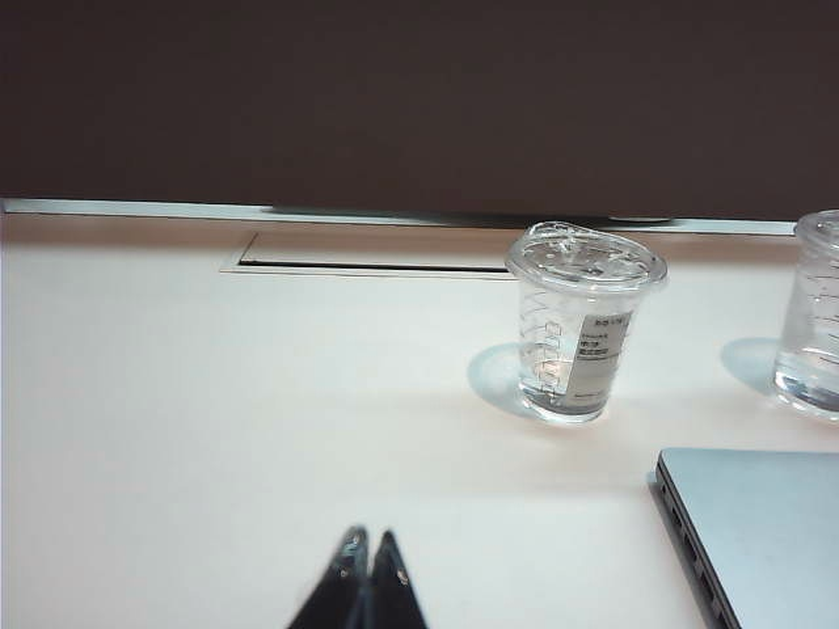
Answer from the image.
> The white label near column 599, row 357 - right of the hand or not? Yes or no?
yes
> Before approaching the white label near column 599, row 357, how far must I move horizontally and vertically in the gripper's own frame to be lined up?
right: 0.114 m; down: 0.126 m
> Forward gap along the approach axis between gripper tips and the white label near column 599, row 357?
around 0.254 m
